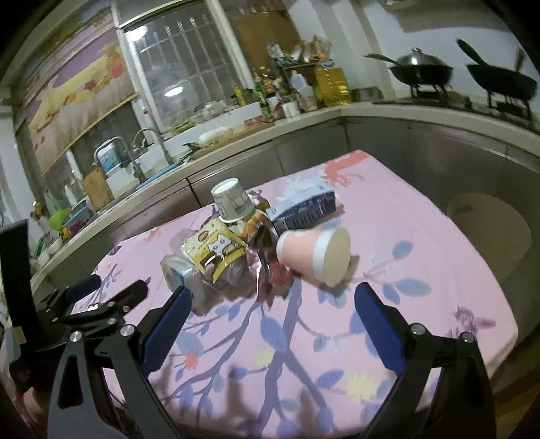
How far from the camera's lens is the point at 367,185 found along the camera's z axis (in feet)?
1.33

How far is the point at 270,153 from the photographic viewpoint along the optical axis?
0.83 meters

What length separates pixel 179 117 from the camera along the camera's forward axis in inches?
45.39

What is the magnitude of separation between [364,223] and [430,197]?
0.49 m

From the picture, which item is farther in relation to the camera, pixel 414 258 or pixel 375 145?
pixel 375 145

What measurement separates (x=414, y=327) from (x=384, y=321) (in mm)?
15

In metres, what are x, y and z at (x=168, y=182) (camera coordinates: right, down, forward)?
(-0.412, -0.191, 0.733)

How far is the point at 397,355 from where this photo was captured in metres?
0.06

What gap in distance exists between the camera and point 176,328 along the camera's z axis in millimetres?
93

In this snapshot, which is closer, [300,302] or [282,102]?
[300,302]

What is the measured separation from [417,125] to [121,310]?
809 millimetres

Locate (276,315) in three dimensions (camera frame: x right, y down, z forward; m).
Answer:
(0.005, 0.109, 0.253)

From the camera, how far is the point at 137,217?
2.458ft

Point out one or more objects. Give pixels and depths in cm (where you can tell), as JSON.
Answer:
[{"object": "pink cup", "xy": [314, 253], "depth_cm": 23.2}, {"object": "foil wrapper", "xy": [266, 273], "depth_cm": 26.7}, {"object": "beige bin", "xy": [489, 229]}]

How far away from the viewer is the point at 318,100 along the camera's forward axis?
1.01 meters

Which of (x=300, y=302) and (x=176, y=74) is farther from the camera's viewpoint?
(x=176, y=74)

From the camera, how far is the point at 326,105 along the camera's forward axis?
1.02 m

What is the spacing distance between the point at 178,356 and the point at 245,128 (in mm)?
1202
